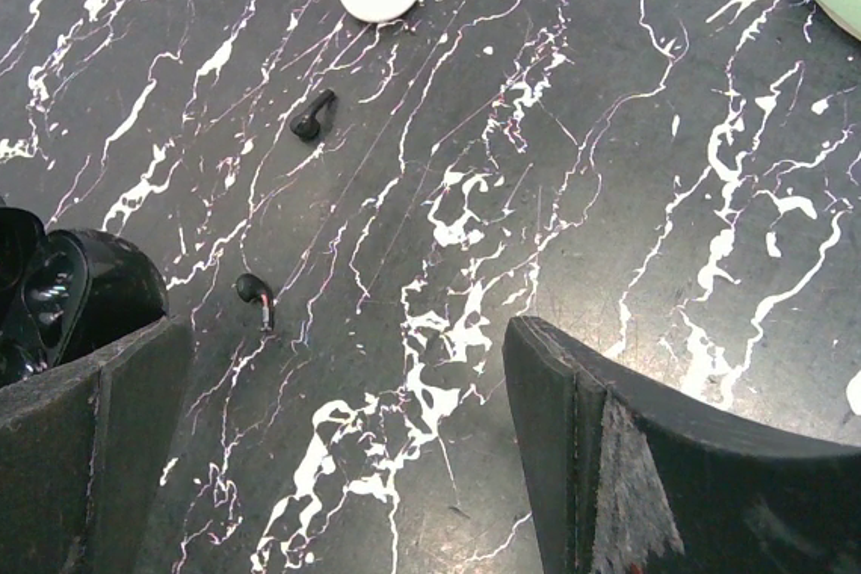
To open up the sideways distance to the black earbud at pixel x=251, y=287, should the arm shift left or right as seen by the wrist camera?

right

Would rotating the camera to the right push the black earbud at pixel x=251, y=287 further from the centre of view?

yes

